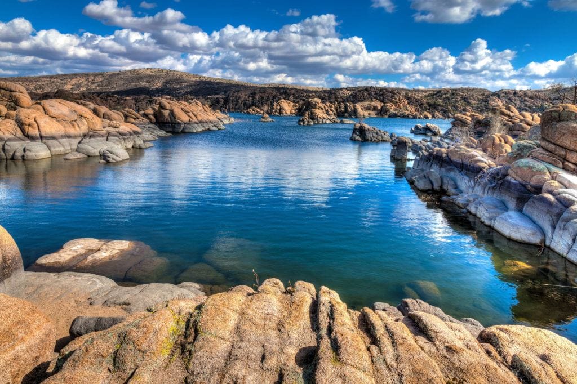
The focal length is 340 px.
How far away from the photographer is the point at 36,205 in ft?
81.3

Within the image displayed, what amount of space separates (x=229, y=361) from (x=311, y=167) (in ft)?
128

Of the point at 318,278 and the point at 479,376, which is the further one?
the point at 318,278

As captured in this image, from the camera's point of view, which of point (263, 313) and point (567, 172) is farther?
point (567, 172)

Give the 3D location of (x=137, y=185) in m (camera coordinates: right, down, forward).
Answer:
(-14.10, -0.61, 31.89)

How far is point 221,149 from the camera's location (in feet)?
188

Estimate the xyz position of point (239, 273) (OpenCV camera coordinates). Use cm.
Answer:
(-226, 380, 1578)

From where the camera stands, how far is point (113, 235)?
1983cm

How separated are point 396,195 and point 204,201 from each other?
17601 mm

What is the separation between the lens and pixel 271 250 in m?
18.6

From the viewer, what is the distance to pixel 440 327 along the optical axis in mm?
7160

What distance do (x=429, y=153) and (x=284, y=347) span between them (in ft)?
127

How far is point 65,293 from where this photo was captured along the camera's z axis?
39.2 feet

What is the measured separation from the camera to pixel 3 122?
4016cm

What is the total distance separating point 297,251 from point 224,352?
12.5 metres

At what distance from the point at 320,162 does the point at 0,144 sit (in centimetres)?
3917

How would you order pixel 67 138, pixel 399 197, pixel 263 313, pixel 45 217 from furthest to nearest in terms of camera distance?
pixel 67 138 > pixel 399 197 > pixel 45 217 > pixel 263 313

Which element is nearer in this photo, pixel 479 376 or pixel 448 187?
pixel 479 376

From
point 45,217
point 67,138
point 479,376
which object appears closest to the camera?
point 479,376

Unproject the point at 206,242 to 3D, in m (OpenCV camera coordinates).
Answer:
(-4.66, 2.86, 19.36)

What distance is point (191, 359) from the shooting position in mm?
6074

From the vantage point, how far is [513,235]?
21.2 metres

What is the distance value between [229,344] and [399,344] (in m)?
3.15
